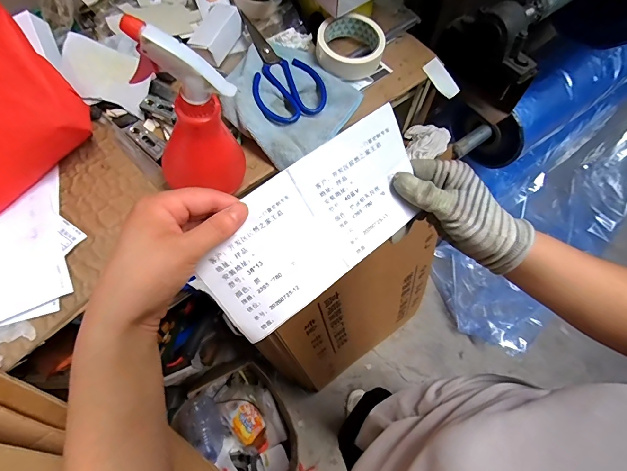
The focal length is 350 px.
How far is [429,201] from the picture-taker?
0.971 ft

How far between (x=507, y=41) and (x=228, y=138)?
46.2cm

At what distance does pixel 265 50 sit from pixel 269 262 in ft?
1.192

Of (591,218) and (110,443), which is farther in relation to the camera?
(591,218)

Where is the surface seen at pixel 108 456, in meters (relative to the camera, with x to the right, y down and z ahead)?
(-0.126, 0.136, 0.214)

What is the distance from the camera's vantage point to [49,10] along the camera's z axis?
493mm

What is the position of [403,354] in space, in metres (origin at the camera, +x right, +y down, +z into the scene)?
(0.353, 0.464, 1.363)

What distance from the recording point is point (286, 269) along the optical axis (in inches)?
11.13

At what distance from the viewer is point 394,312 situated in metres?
1.130

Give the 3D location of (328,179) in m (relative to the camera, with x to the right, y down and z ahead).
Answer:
(0.012, -0.046, 0.286)

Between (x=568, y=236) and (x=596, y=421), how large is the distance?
152.0cm

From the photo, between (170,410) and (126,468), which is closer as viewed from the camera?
(126,468)

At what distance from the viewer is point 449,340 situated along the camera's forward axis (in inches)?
54.17

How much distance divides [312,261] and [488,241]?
15.1cm

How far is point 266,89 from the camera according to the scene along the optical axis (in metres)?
0.481

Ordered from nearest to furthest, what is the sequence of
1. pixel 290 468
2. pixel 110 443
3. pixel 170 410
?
1. pixel 110 443
2. pixel 290 468
3. pixel 170 410

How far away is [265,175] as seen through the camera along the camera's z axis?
459 millimetres

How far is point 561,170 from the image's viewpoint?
1.561 m

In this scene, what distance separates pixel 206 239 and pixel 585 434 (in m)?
0.294

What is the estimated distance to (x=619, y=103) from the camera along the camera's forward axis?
152.6 centimetres

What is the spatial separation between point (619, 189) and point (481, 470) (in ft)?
6.263

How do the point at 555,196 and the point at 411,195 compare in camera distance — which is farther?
the point at 555,196

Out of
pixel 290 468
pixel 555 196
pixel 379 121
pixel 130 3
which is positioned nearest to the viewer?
pixel 379 121
